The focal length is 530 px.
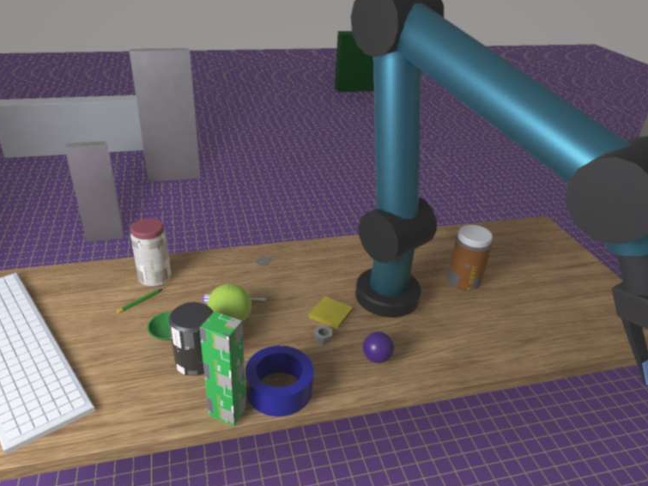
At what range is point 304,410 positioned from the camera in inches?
34.18

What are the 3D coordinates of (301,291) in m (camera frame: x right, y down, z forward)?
(-0.047, 0.102, 1.124)

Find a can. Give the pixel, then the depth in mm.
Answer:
(188,337), 860 mm

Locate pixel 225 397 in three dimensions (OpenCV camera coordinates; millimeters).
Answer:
(-149, 233, 804)

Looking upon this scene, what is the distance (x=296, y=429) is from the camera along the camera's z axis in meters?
1.586

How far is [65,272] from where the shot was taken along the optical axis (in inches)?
44.70

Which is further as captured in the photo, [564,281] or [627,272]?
[564,281]

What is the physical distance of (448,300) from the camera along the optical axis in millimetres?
1126

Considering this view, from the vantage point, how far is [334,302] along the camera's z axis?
1.085 meters

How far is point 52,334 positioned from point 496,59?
2.889 feet

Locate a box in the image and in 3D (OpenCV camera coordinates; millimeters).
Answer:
(224, 367), at (-143, 179, 767)

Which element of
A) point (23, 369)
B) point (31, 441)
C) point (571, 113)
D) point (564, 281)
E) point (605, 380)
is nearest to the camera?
point (571, 113)

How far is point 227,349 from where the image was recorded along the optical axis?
2.439 feet

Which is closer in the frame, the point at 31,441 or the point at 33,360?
the point at 31,441

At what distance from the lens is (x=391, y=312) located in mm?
1056

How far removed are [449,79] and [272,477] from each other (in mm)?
1156

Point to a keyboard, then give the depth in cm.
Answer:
[22, 367], 89.4 cm

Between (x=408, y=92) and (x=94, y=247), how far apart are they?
6.051 feet

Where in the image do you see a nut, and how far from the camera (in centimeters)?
(323, 331), 101.4 centimeters

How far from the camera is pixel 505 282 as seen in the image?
1187 mm

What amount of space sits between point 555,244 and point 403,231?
1.855ft
